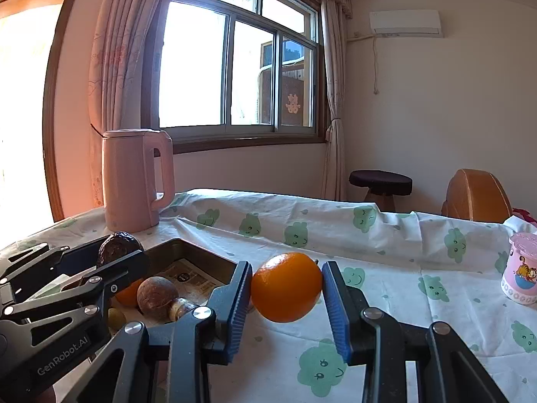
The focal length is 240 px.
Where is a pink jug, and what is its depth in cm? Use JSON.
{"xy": [133, 206], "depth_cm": 42.6}
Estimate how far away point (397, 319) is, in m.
0.227
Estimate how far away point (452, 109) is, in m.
1.748
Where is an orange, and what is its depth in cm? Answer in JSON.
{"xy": [285, 289], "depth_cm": 10.6}
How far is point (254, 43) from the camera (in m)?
1.550
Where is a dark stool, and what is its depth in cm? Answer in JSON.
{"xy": [383, 185], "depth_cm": 188.9}
